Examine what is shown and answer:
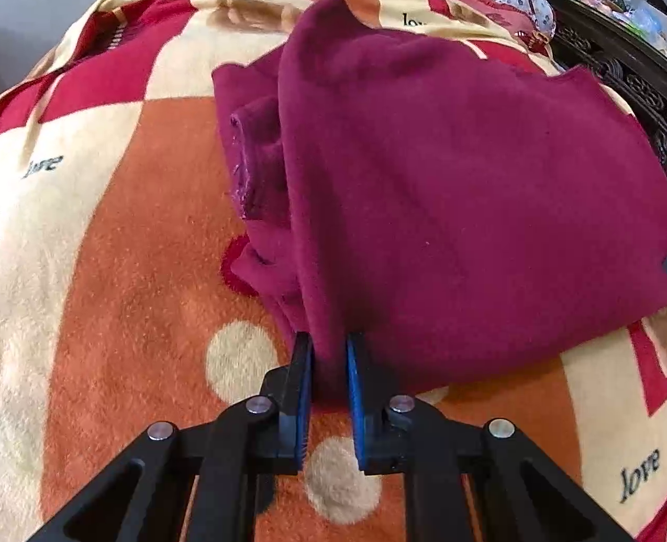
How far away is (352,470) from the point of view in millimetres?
112

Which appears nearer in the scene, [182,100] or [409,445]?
[409,445]

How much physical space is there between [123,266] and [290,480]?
0.395 ft

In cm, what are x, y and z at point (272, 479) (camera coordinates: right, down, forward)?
(-2.3, 8.1, 10.5)

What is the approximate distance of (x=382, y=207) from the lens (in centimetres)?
13.9

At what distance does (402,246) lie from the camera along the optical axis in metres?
0.137

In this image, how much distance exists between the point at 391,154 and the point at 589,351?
171 millimetres

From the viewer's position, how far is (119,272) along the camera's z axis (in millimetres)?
128

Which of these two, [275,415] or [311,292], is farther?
[311,292]

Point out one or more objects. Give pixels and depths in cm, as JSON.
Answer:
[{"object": "maroon fleece garment", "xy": [436, 198], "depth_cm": 14.8}]

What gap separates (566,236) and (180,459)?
0.686 ft

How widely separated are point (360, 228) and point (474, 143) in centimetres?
9.9

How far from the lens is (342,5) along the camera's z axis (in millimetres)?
169

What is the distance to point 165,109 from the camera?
17.6 centimetres

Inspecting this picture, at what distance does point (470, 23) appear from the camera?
369mm

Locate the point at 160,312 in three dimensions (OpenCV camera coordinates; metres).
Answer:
(-0.077, 0.019, 0.128)

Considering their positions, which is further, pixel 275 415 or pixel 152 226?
pixel 152 226

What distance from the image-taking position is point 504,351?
0.129 metres
